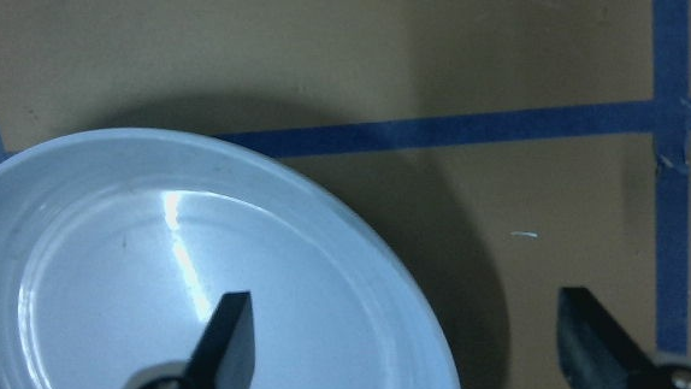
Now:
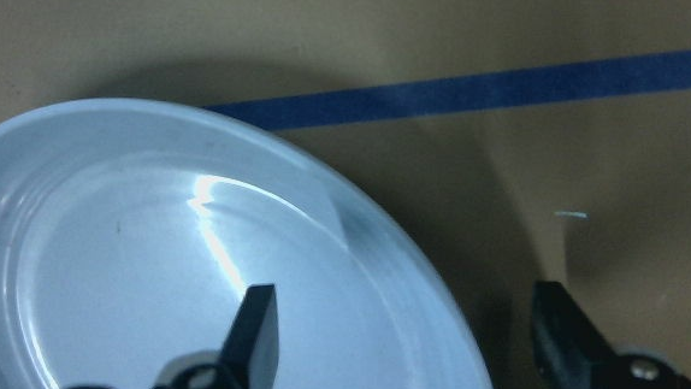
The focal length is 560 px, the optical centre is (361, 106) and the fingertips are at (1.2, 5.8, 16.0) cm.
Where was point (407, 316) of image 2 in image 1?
[385, 321]
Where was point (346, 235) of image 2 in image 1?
[334, 249]
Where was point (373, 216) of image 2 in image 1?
[362, 233]
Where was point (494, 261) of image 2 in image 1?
[459, 273]
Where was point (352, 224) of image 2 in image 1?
[340, 240]
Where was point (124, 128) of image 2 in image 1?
[142, 154]
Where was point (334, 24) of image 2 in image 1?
[332, 69]
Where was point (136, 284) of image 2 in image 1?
[137, 295]
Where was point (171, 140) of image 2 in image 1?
[181, 164]
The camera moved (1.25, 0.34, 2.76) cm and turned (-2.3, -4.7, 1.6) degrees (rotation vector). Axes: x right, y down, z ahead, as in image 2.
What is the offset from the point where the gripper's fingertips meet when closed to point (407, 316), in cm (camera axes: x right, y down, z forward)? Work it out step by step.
In image 1: (385, 321)
Lens distortion: small
Corrected for the turn = (385, 321) rotated by (2.3, 4.7, -1.6) degrees = (436, 296)
Shift in x = 436 - 407 = 29 px
Pixels from centre = 436 - 361 = 75 px
Depth = (focal length * move right - pixels from centre * move ahead) / shift = (560 * 1.25 - 75 * 2.76) / 29 = (700 - 207) / 29 = 493 / 29 = 17.0 cm
Right of the camera = (x - centre x) * depth / focal length = (407 - 361) * 17.0 / 560 = 1.4 cm
Down from the camera = (y - centre y) * depth / focal length = (316 - 106) * 17.0 / 560 = 6.4 cm
Offset = (right, down, depth) - fingertips = (1.4, 6.4, 17.0) - (1.2, 5.8, 16.0) = (0.2, 0.6, 1.0) cm
Would closing now pinch that exact spot? maybe
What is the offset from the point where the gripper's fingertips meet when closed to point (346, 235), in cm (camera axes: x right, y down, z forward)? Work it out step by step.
In image 1: (334, 249)
Lens distortion: small
Corrected for the turn = (334, 249) rotated by (2.3, 4.7, -1.6) degrees = (384, 225)
Shift in x = 384 - 346 = 38 px
Pixels from centre = 384 - 361 = 23 px
Depth = (focal length * move right - pixels from centre * move ahead) / shift = (560 * 1.25 - 23 * 2.76) / 38 = (700 - 63.48) / 38 = 636.52 / 38 = 16.8 cm
Right of the camera = (x - centre x) * depth / focal length = (346 - 361) * 16.8 / 560 = -0.5 cm
Down from the camera = (y - centre y) * depth / focal length = (235 - 106) * 16.8 / 560 = 3.9 cm
Offset = (right, down, depth) - fingertips = (-0.5, 3.9, 16.8) - (1.2, 5.8, 16.0) = (-1.7, -1.9, 0.8) cm
Would closing now pinch that exact spot? no
